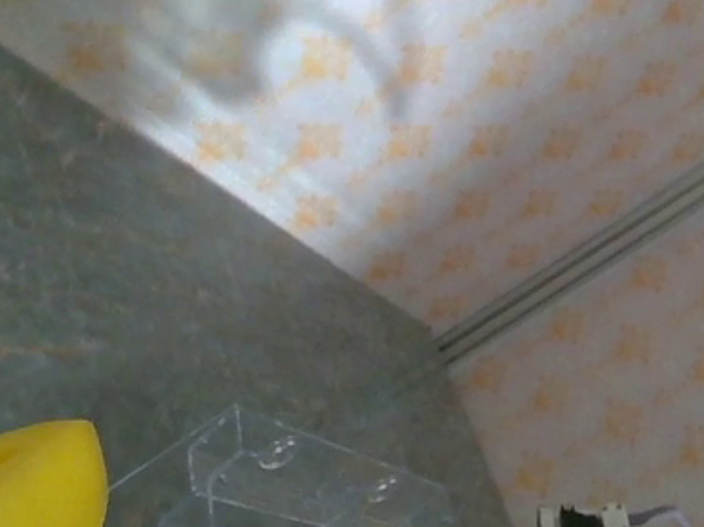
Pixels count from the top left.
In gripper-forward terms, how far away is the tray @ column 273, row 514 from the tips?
25.7 cm

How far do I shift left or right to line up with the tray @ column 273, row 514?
Left 9.4 cm

